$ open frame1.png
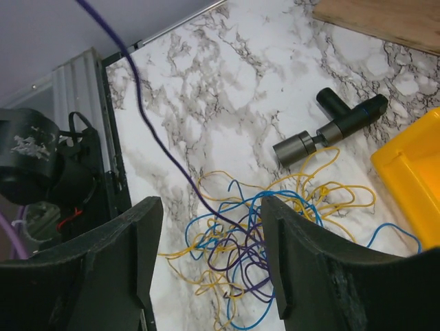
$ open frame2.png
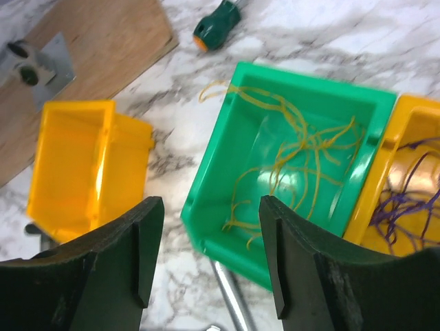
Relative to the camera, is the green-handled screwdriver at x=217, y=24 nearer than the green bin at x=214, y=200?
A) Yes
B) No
B)
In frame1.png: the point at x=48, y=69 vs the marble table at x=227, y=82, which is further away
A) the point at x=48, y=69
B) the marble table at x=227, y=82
A)
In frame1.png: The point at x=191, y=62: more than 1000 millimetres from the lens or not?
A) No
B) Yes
A)
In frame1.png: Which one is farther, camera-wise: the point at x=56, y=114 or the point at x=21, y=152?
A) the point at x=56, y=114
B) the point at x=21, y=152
A)
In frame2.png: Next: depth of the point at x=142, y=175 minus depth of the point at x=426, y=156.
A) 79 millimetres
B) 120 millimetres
B)
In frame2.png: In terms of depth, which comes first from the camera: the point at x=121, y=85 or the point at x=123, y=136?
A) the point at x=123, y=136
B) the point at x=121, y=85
A)
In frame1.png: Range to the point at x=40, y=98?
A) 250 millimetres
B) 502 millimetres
B)
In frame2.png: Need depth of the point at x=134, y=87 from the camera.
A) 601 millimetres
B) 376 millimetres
B)
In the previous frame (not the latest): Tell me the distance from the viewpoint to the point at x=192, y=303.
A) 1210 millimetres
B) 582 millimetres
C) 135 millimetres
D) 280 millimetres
D)
